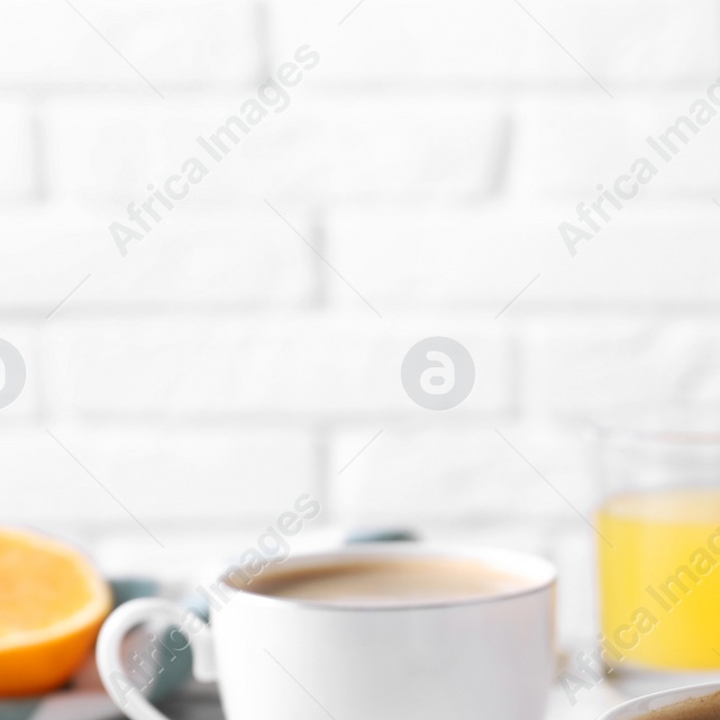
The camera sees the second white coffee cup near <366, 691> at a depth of 612 millimeters.
